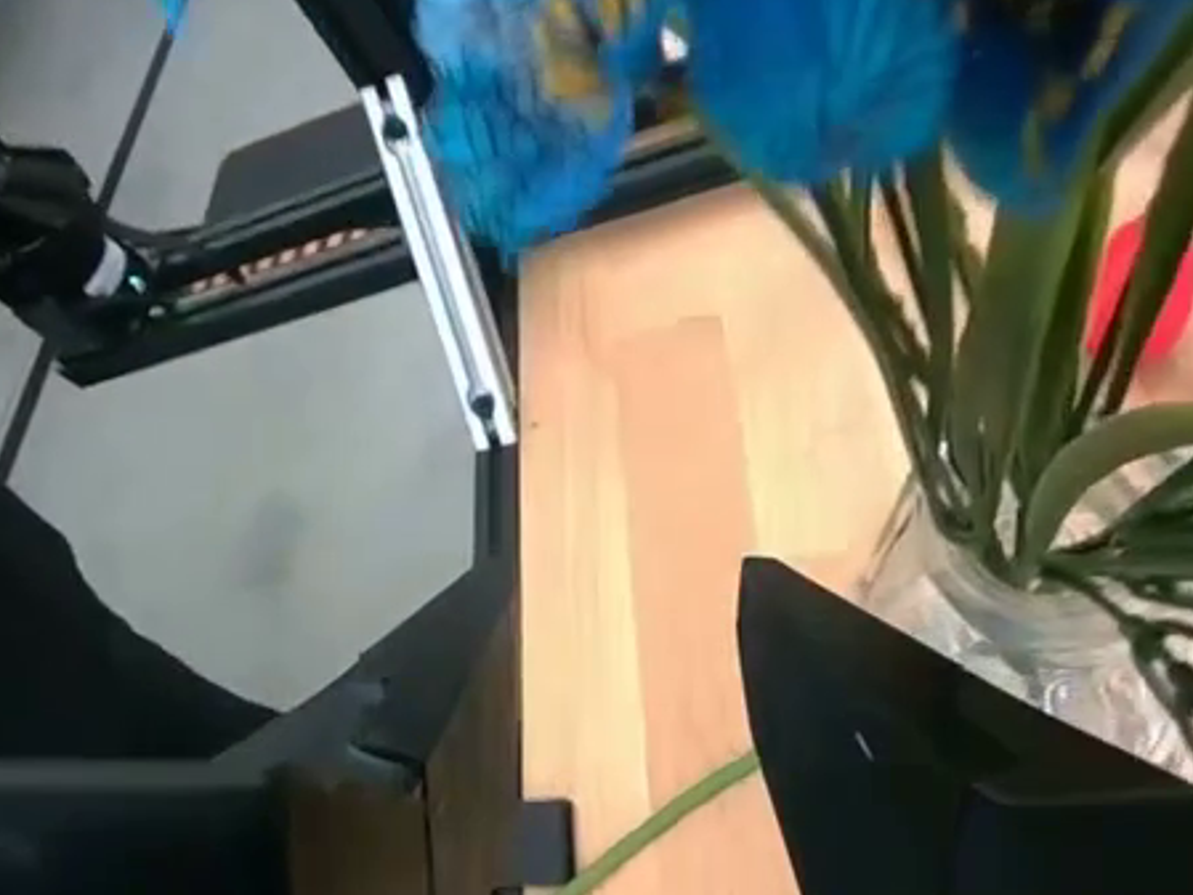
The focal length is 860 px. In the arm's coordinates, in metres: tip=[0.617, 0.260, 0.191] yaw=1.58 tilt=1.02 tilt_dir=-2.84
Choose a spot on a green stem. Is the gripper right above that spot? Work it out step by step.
Green stem: pixel (705, 795)
Spot straight below the gripper: (862, 821)
Offset right in the picture ~ -0.045 m
Offset up in the picture ~ 0.010 m
Picture right, in the arm's axes = (cos(yaw), sin(yaw)) = (cos(1.58), sin(1.58)) = (-0.009, 1.000)
Picture up, in the arm's axes = (-sin(yaw), cos(yaw)) = (-1.000, -0.009)
Move = offset right * picture right + offset up * picture up = -0.045 * (-0.009, 1.000) + 0.010 * (-1.000, -0.009) = (-0.010, -0.045) m
New position = tip + move = (0.617, 0.260) + (-0.010, -0.045) = (0.607, 0.215) m
Length of the move = sqrt((-0.010)**2 + (-0.045)**2) = 0.046 m
Lined up (within 0.02 m)? 0.046 >= 0.02, so no
